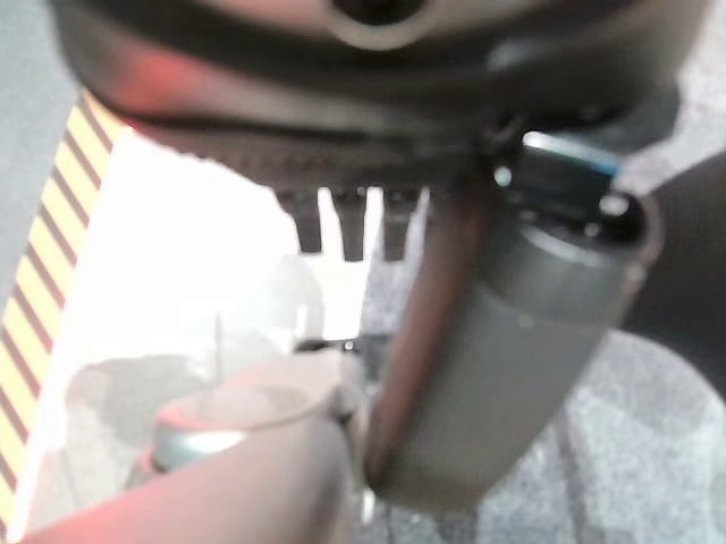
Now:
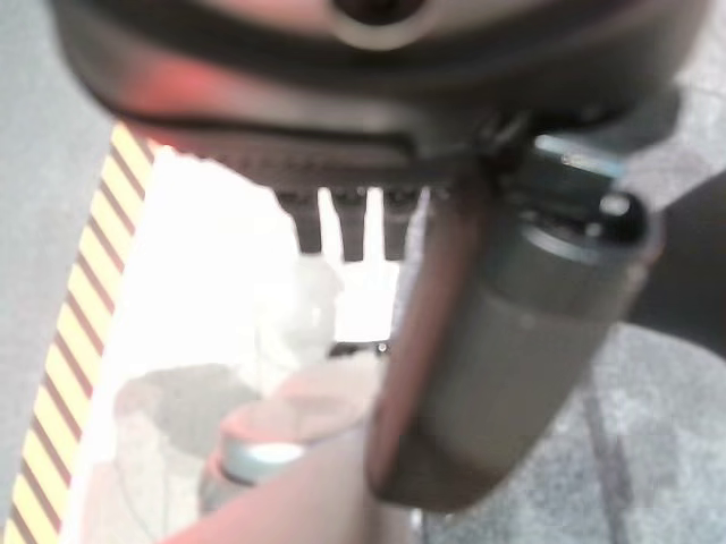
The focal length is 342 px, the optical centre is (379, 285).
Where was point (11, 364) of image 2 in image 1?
out of view
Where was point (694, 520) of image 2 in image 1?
[657, 515]
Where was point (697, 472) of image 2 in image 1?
[659, 468]
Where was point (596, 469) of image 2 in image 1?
[561, 467]
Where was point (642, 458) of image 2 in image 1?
[606, 455]
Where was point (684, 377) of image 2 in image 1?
[647, 375]
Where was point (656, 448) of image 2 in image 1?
[619, 445]
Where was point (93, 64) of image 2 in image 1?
on the gripper
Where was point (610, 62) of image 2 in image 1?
on the gripper
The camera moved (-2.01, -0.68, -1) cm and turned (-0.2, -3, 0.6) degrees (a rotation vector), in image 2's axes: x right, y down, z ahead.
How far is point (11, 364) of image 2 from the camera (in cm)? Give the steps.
Same point in image 1: out of view, so can't triangulate
Estimated depth ≈ 50.1 cm
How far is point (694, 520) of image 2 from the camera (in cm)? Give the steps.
Same point in image 1: (657, 515)
Lens distortion: small
With the camera's turn undone = (657, 515) rotated by (0.2, 3, -0.6) degrees = (690, 521)
Parallax in x = 690 − 694 = -4 px, too small to triangulate
Estimated depth ≈ 49.1 cm
